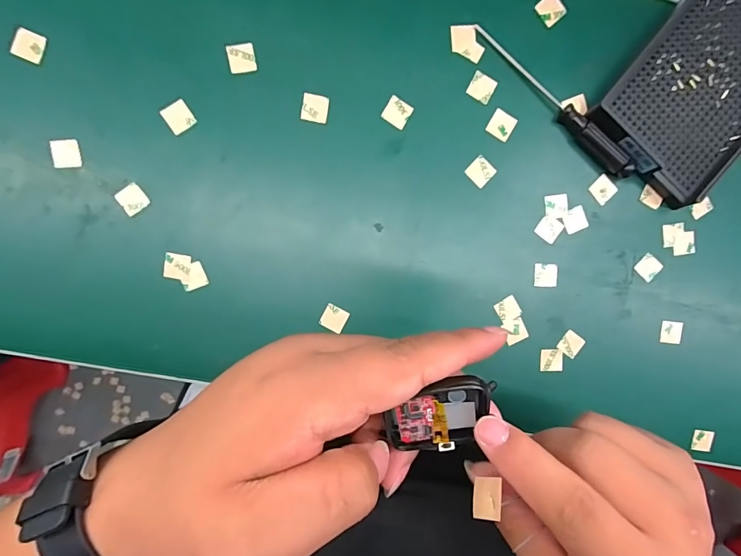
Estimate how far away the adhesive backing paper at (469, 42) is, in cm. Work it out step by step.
Edges: (473, 25), (473, 64)
Physical span ≈ 2.4 cm
Apparent span = 64 − 25 = 39 px
Focal length ≈ 420 px
Distance from the camera = focal length × physical span / apparent span = 420 × 2.4 / 39 = 25.8 cm
